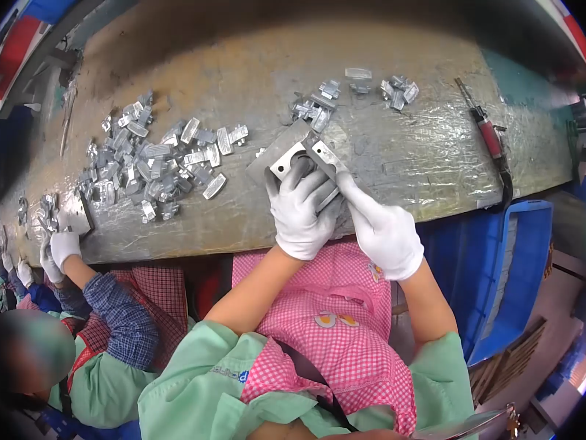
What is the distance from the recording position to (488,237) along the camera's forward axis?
1.479 feet

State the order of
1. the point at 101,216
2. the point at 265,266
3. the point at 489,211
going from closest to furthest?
1. the point at 265,266
2. the point at 101,216
3. the point at 489,211

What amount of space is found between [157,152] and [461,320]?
933 millimetres

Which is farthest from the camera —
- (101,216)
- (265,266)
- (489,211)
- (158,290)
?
(158,290)

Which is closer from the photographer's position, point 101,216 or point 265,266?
point 265,266

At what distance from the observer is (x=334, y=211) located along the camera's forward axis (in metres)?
0.298

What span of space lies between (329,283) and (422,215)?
0.217 m

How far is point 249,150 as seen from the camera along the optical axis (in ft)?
1.169

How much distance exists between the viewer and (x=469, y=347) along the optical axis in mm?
453

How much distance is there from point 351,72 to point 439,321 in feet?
1.437

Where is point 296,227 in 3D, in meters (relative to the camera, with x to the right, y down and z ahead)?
(0.004, 0.009, 0.288)

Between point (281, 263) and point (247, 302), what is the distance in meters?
0.082

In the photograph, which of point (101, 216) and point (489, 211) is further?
point (489, 211)

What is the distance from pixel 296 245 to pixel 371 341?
168 mm

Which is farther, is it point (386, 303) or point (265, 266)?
point (386, 303)

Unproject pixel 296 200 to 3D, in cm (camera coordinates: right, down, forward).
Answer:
(0.4, -2.5, 28.8)

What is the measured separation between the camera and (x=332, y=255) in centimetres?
45.1

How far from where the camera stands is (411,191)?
1.158ft

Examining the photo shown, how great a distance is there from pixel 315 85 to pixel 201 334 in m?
0.433

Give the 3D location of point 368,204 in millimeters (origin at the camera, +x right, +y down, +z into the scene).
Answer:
(91, -19, 260)

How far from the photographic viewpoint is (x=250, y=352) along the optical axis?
22.0cm

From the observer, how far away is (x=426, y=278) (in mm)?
261

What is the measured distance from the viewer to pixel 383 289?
1.362 ft
